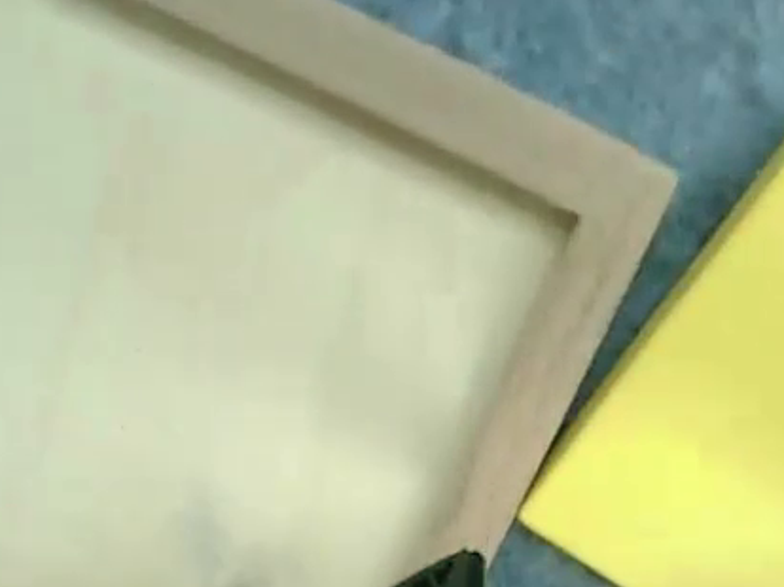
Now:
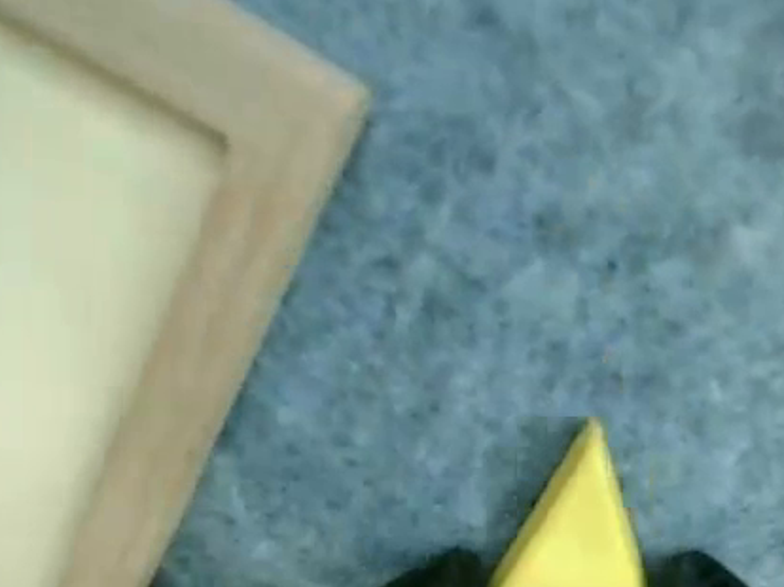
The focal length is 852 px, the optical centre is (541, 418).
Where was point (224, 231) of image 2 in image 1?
[570, 291]
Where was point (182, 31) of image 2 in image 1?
[550, 144]
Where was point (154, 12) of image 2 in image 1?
[530, 132]
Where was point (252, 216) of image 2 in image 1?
[593, 276]
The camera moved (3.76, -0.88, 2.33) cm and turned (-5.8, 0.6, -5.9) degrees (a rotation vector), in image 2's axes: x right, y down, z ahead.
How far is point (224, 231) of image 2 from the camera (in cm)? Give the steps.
Match in image 1: (570, 291)
Lens distortion: small
Without the rotation = (570, 291) rotated by (5.8, -0.6, 5.9) degrees = (579, 205)
Disparity in x = 579 - 224 = 355 px
Pixels from centre = 579 - 541 = 38 px
Depth = (focal length * move right - pixels from centre * move ahead) / disparity = (852 * 3.76 - 38 * 2.33) / 355 = (3203.52 - 88.54) / 355 = 3114.98 / 355 = 8.8 cm
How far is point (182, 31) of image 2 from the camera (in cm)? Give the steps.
Match in image 1: (550, 144)
Lens distortion: small
Without the rotation = (550, 144) rotated by (5.8, -0.6, 5.9) degrees = (575, 48)
Disparity in x = 575 - 182 = 393 px
Pixels from centre = 575 - 541 = 34 px
Depth = (focal length * move right - pixels from centre * move ahead) / disparity = (852 * 3.76 - 34 * 2.33) / 393 = (3203.52 - 79.22) / 393 = 3124.3 / 393 = 7.9 cm
